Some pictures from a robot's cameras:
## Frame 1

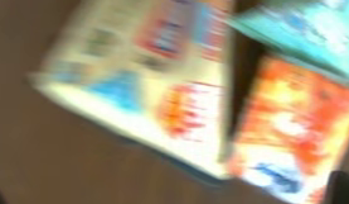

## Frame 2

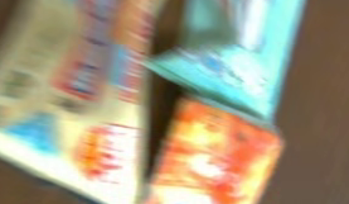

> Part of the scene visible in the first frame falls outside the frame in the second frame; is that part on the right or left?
left
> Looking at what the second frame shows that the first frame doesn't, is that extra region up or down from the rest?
up
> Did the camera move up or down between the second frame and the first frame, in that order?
down
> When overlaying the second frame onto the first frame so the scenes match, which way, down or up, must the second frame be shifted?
up
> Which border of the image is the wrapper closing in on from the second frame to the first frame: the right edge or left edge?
right edge
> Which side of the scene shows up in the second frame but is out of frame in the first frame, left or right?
right
